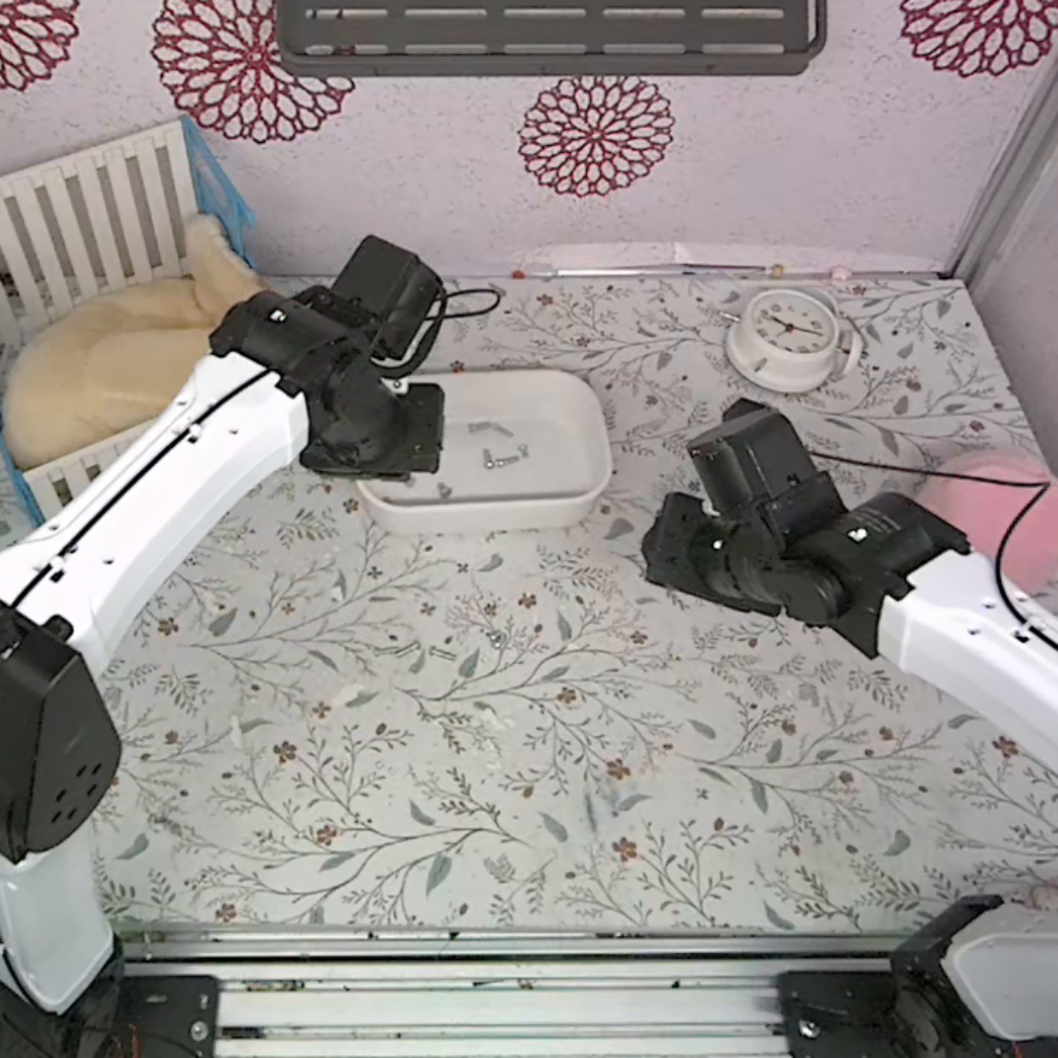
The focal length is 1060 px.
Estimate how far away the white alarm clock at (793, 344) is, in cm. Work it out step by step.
Edge pixels: (736, 315), (850, 372)
True size ≈ 13.6 cm
Apparent size = √((850 − 736)² + (372 − 315)²) = 127 px
Distance = focal length × true size ÷ apparent size = 1060 × 13.6 ÷ 127 = 113.5 cm
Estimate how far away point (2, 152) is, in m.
1.117
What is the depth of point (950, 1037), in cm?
66.1
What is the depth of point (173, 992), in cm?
76.7
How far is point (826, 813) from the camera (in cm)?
85.8
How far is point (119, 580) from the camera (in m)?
0.488
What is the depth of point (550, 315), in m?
1.211
